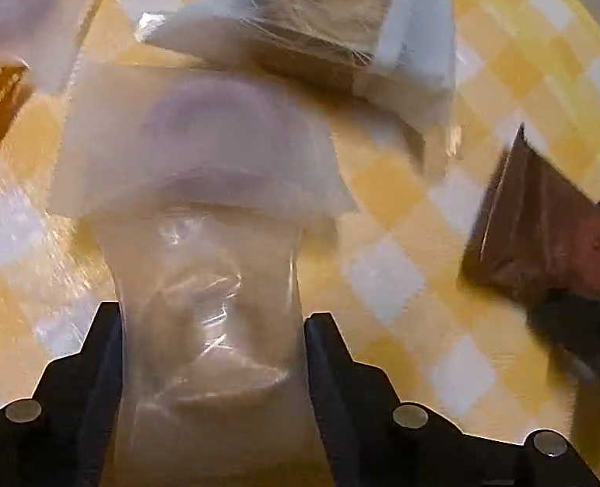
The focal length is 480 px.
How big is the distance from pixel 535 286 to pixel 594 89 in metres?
0.115

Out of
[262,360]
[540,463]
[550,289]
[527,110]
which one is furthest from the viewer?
[527,110]

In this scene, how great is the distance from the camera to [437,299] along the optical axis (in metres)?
0.153

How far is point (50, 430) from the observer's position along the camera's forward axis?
0.227ft

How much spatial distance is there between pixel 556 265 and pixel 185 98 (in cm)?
12.3

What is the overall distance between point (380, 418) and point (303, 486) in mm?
64

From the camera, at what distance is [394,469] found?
0.235 feet

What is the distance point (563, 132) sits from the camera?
182 millimetres

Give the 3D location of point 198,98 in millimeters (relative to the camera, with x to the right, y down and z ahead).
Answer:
(-28, -41, 134)

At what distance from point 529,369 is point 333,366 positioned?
0.308 feet

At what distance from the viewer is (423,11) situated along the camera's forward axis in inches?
5.53

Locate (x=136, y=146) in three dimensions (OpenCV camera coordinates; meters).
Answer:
(-0.044, -0.026, 0.128)

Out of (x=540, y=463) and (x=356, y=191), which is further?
(x=356, y=191)

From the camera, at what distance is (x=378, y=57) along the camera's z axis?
132 mm

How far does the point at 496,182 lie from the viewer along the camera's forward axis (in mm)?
168

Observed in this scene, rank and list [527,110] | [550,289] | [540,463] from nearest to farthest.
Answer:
[540,463] < [550,289] < [527,110]

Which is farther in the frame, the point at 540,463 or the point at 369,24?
the point at 369,24

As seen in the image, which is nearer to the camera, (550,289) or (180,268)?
(180,268)

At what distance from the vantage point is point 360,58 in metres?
0.132

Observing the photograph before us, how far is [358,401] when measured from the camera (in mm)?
86

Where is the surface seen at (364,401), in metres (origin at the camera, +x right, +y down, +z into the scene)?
(0.012, 0.028, 0.086)

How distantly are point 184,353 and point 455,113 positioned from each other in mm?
126

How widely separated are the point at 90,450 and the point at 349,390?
0.047 meters
